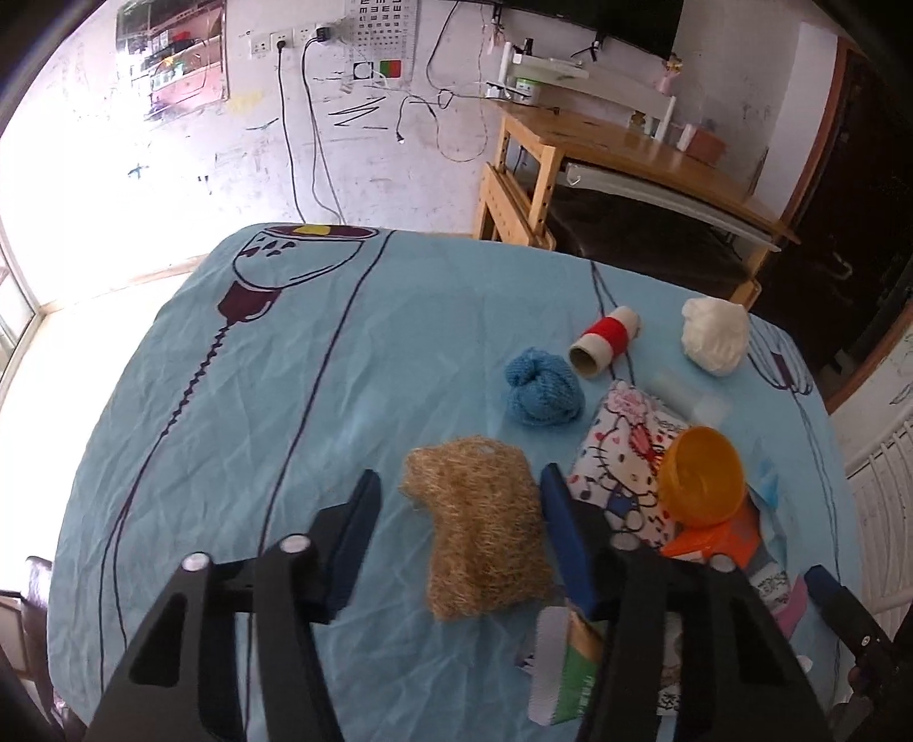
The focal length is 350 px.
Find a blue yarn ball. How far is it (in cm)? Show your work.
Location: (542, 388)
Edges: (542, 350), (547, 427)
Size in pixels = √((547 - 542)² + (427 - 350)²) = 77 px
Actual size ≈ 3.5 cm
Depth = focal length · actual size / size in pixels = 350 · 3.5 / 77 = 15.9 cm
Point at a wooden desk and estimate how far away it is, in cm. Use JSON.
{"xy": [627, 154], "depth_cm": 64.7}
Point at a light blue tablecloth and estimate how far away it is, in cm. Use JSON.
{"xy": [256, 400], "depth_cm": 15.4}
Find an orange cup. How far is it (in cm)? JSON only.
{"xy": [705, 476], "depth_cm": 11.6}
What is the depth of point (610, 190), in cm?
70.2
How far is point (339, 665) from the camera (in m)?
0.09
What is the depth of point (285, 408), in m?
0.15
